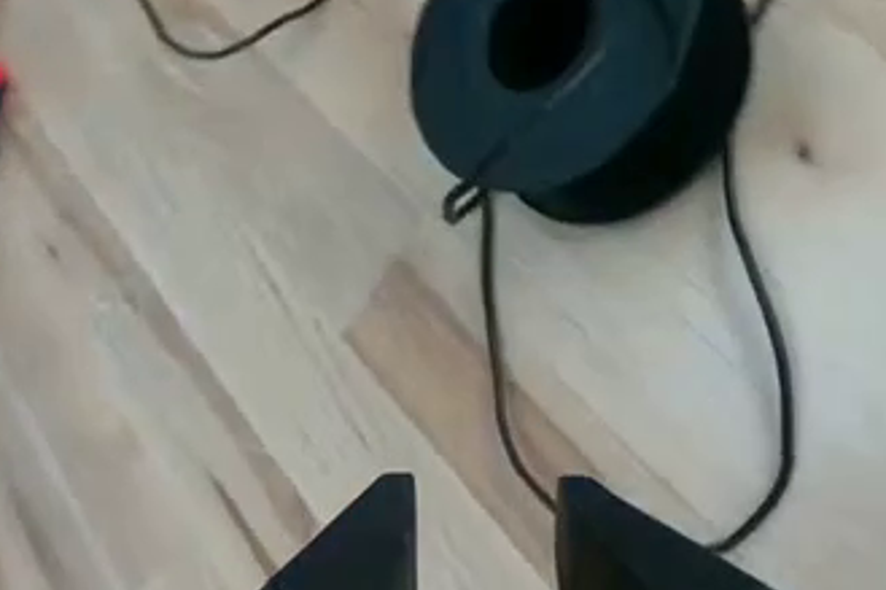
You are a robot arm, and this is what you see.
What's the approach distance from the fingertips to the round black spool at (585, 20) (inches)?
3.8 in
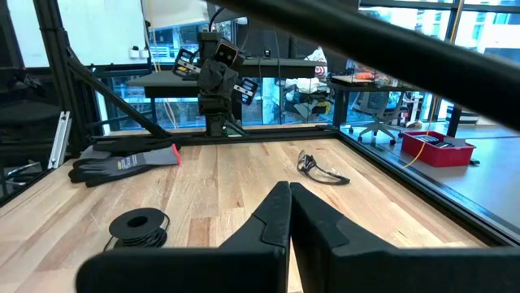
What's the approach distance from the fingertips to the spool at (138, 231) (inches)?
6.9 in
